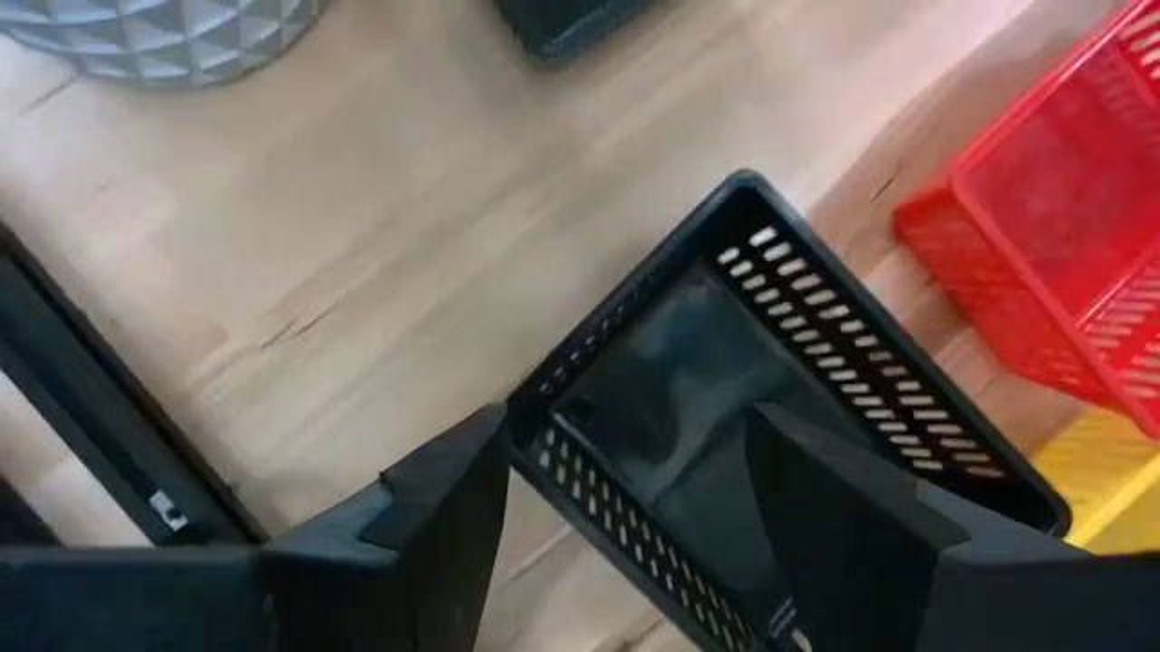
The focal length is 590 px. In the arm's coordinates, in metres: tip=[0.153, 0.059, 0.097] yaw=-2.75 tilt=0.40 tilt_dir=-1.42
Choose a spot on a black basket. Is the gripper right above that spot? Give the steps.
Black basket: at (698, 381)
Where the gripper would land: (580, 390)
Offset right in the image ≈ 0.049 m
Offset up in the image ≈ 0.004 m
Image right, in the arm's axes = (cos(yaw), sin(yaw)) = (cos(-2.75), sin(-2.75)) = (-0.924, -0.382)
Image up, in the arm's axes = (-sin(yaw), cos(yaw)) = (0.382, -0.924)
Move = offset right × image right + offset up × image up = 0.049 × (-0.924, -0.382) + 0.004 × (0.382, -0.924) = (-0.044, -0.022) m
New position = tip + move = (0.153, 0.059) + (-0.044, -0.022) = (0.109, 0.037) m
Distance to move = √((-0.044)² + (-0.022)²) = 0.049 m
Lined up (within 0.02 m)? 0.049 ≥ 0.02, so no
